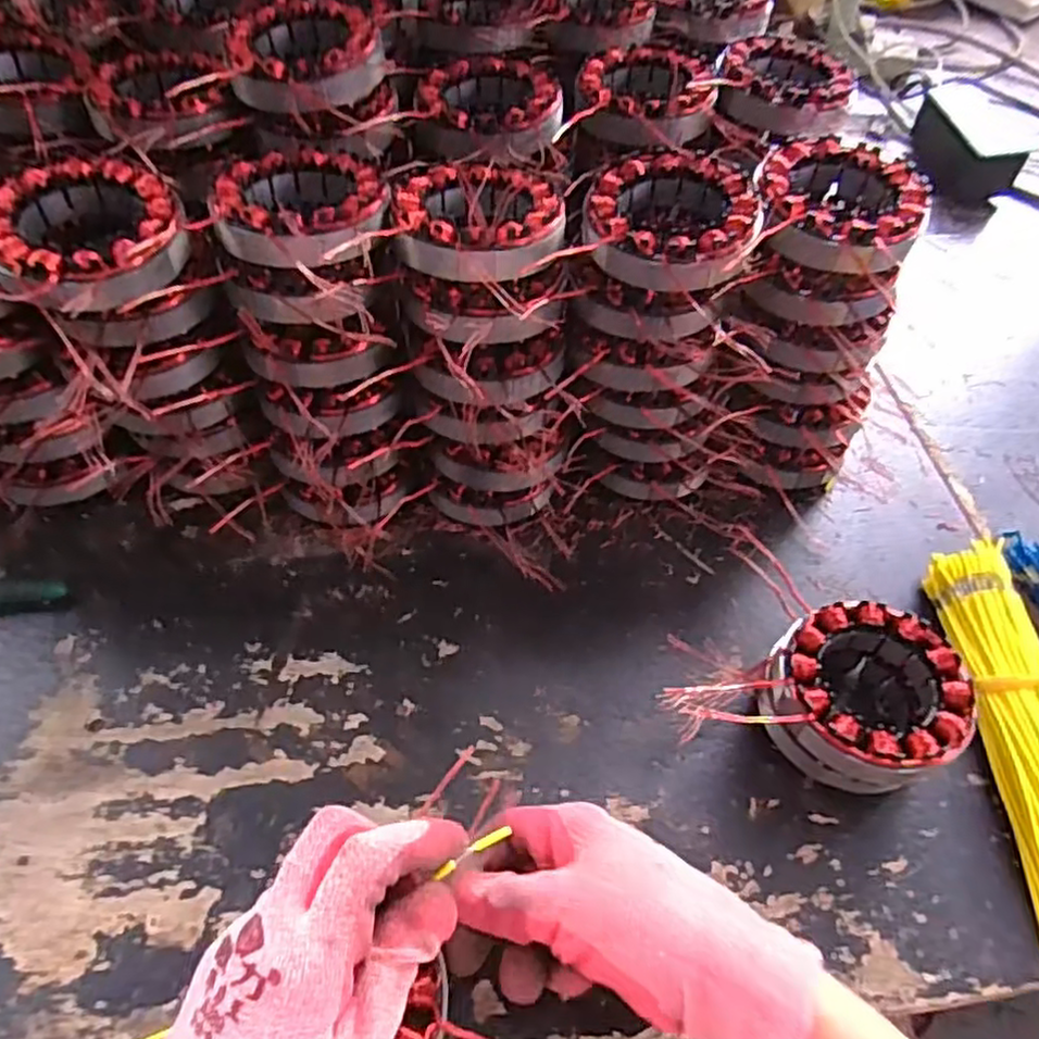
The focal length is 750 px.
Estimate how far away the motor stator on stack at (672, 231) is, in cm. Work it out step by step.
Edges: (581, 221), (763, 221)
Physical size ≈ 9.5 cm
Size in pixels = 763 - 581 = 182 px
Depth = focal length × physical size / size in pixels = 750 × 9.5 / 182 = 39.1 cm
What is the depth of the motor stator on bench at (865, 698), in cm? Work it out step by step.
Edges: (755, 697), (975, 698)
Physical size ≈ 11.2 cm
Size in pixels = √((975 - 755)² + (698 - 697)²) = 220 px
Depth = focal length × physical size / size in pixels = 750 × 11.2 / 220 = 38.2 cm
